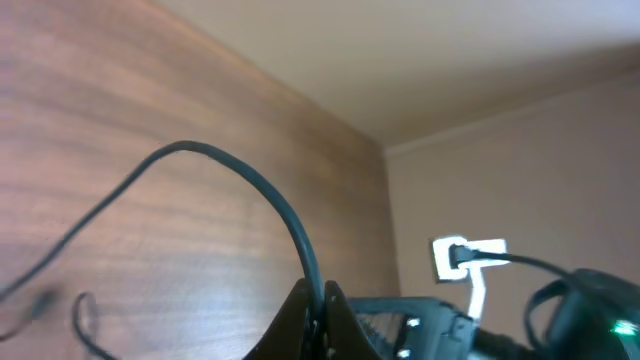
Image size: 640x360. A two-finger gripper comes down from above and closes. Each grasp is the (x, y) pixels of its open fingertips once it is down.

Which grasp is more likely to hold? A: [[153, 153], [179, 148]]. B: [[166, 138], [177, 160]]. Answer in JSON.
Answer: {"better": "B", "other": "too_narrow"}

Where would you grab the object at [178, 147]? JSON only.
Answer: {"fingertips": [[160, 141], [169, 162]]}

